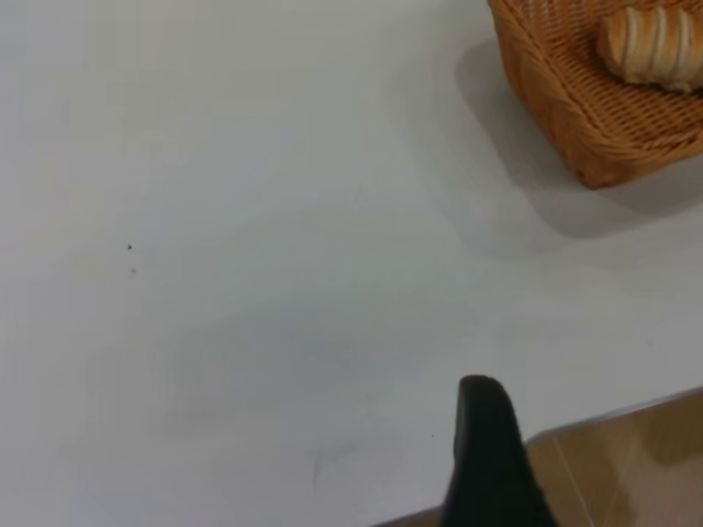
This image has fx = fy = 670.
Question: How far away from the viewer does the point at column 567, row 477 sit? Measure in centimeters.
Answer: 36.0

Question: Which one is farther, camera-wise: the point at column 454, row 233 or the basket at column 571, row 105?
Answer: point at column 454, row 233

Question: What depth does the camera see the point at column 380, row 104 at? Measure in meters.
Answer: 0.503

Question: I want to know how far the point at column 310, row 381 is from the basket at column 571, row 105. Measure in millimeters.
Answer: 207

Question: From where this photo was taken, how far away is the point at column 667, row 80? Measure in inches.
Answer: 17.0

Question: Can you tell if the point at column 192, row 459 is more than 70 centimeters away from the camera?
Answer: No

